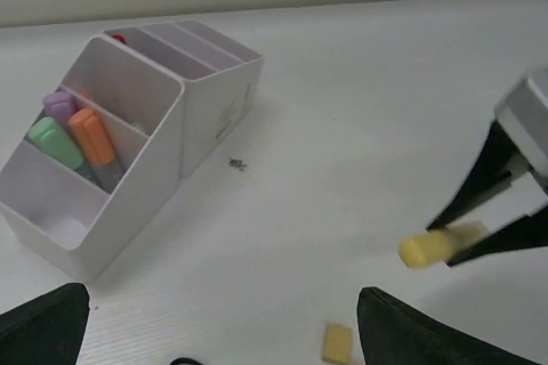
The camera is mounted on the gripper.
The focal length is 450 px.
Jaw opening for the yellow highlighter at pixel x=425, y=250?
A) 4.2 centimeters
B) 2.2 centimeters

B) 2.2 centimeters

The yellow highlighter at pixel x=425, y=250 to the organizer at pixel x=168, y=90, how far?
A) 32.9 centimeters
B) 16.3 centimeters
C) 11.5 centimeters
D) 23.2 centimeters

D) 23.2 centimeters

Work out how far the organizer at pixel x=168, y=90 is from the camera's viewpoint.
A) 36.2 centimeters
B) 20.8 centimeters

A) 36.2 centimeters

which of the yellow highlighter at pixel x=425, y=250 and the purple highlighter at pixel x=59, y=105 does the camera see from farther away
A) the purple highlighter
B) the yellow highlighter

A) the purple highlighter

